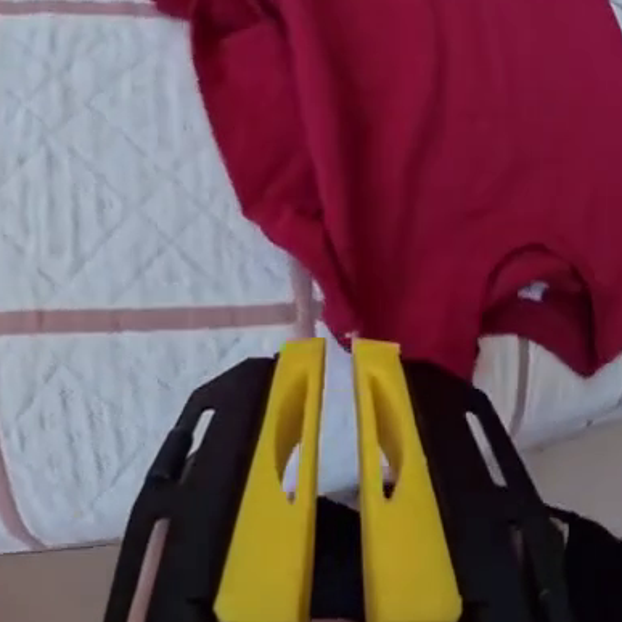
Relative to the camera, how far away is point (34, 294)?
309mm

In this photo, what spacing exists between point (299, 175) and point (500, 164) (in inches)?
9.54

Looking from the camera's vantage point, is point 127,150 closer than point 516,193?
Yes

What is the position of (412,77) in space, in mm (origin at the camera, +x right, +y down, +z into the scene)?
(102, -239, 423)

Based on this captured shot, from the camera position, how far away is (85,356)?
0.326 m

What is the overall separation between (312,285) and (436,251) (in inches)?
5.23

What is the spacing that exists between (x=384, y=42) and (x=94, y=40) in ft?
0.919

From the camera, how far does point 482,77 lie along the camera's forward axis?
467 millimetres

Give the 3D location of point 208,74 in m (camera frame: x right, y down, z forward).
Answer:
(-0.089, -0.206, 0.360)

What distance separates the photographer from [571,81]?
53.0cm

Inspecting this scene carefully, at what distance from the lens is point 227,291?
370 millimetres

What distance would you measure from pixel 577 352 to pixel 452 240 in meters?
0.230

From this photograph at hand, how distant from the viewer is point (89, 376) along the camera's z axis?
0.327 m

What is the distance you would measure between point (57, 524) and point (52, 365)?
145 mm

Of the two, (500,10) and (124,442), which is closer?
(124,442)

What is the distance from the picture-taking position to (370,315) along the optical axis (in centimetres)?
40.0

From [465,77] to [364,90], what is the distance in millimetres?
139

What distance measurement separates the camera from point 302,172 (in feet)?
1.246

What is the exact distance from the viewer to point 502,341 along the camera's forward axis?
471 millimetres

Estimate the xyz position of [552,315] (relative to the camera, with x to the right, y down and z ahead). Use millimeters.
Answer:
(285, 2, 490)
